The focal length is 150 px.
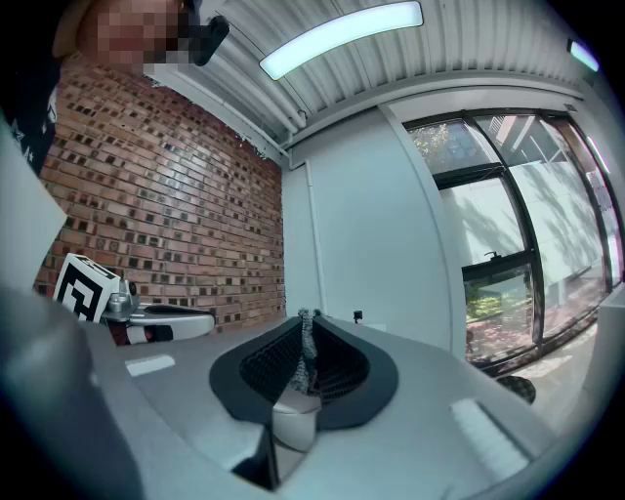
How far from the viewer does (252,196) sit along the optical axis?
115.1cm

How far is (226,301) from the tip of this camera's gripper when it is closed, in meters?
0.920

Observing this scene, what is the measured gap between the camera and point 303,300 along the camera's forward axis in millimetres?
1182

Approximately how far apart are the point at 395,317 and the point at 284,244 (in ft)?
3.568

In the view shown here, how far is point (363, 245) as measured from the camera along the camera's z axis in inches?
39.84

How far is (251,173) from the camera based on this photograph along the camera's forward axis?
1177 millimetres

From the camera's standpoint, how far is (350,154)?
1.178 m

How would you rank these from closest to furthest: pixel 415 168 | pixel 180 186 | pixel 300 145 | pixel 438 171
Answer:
pixel 180 186
pixel 415 168
pixel 438 171
pixel 300 145

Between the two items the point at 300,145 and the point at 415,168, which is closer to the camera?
the point at 415,168

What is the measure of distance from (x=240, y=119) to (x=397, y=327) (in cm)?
217.1

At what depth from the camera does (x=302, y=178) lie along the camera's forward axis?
4.660 ft

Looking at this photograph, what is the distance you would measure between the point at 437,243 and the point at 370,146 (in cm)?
94.5

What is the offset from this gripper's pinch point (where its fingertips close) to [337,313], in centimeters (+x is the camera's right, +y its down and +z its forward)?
(19.6, 45.1, 91.4)

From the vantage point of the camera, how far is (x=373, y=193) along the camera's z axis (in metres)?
1.026

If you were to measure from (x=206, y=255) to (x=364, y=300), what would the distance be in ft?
3.428

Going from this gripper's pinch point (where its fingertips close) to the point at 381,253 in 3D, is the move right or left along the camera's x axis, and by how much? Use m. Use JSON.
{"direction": "right", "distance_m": 0.476}

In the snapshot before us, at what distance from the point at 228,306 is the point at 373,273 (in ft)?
3.172

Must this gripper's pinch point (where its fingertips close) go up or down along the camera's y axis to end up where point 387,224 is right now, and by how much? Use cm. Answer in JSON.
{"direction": "up", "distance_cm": 20.2}

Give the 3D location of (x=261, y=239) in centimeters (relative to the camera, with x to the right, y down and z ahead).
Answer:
(-41.2, -4.9, 116.3)

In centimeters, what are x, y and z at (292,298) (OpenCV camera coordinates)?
(-16.8, 46.0, 123.6)

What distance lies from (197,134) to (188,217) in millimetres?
640

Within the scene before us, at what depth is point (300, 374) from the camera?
8.8 centimetres

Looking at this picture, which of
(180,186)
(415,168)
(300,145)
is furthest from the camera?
(300,145)

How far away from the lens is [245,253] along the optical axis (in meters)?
1.008

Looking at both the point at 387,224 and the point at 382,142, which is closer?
the point at 387,224

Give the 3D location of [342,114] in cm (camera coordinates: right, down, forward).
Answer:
(31.0, -133.1, 118.9)

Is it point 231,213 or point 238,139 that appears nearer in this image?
point 231,213
